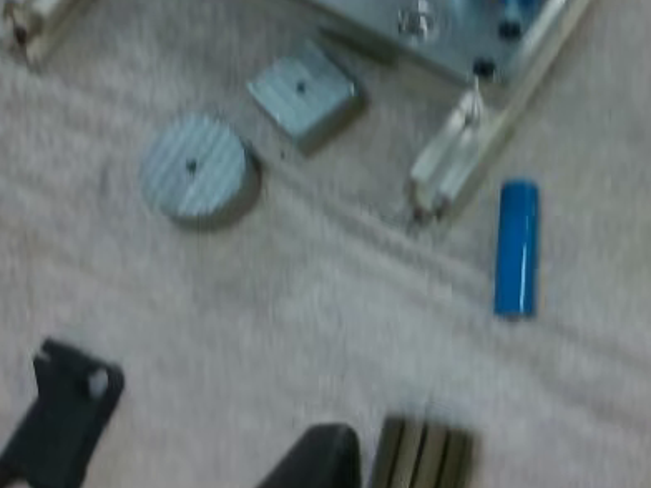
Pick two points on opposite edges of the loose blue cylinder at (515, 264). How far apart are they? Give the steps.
Actual size ≈ 6.6 cm
Edge pixels: (514, 318), (519, 180)
Size in pixels = √((519 − 514)² + (318 − 180)²) = 138 px
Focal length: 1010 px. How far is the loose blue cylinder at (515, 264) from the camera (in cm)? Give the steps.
Distance from the camera = focal length × actual size ÷ size in pixels = 1010 × 6.6 ÷ 138 = 48.3 cm
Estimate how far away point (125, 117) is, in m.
0.51
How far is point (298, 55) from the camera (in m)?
0.48
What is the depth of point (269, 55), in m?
0.52
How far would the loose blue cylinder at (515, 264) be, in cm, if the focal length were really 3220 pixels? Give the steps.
Distance from the camera = focal length × actual size ÷ size in pixels = 3220 × 6.6 ÷ 138 = 154.0 cm
